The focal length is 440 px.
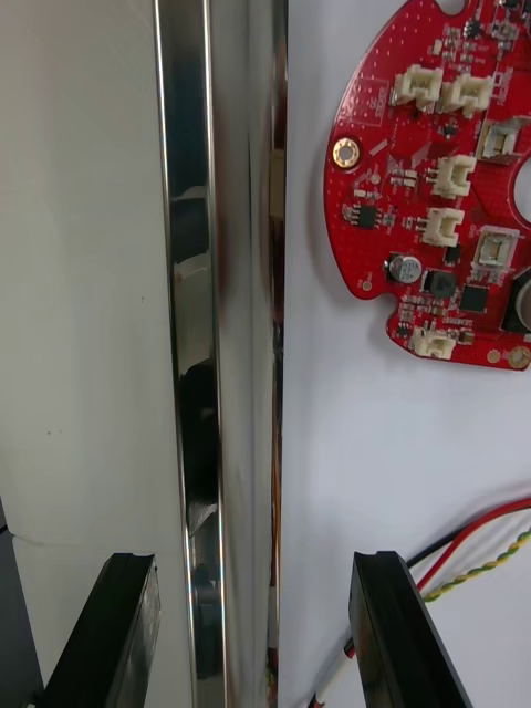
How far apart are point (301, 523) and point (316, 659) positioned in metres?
0.057

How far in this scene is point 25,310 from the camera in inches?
5.45

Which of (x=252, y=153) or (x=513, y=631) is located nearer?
(x=252, y=153)

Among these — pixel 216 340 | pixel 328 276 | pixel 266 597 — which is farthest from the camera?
pixel 266 597

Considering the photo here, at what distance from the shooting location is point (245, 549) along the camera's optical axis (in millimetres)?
125

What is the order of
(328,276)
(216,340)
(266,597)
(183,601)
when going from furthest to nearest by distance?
(183,601) → (266,597) → (328,276) → (216,340)

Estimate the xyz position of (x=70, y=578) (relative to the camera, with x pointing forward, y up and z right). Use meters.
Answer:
(0.168, -0.087, -0.072)

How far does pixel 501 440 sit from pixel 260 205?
0.311ft

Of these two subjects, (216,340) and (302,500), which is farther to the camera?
(302,500)

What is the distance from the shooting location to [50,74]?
11.9 centimetres

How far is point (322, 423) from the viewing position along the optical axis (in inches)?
5.21

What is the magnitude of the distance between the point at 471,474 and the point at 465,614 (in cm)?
5.1

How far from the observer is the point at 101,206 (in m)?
0.126

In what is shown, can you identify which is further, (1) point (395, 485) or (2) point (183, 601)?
(2) point (183, 601)

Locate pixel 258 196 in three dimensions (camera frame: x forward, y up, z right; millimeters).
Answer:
(107, 39, 1)

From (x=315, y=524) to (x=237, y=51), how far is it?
0.132 meters

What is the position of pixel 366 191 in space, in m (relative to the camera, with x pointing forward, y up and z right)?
(0.101, 0.038, 0.026)

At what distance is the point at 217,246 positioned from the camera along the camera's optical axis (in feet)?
0.314

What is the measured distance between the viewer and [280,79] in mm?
108

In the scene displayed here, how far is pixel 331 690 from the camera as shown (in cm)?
15.8

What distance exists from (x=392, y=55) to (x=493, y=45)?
0.072 ft

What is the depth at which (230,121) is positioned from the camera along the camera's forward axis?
94 millimetres
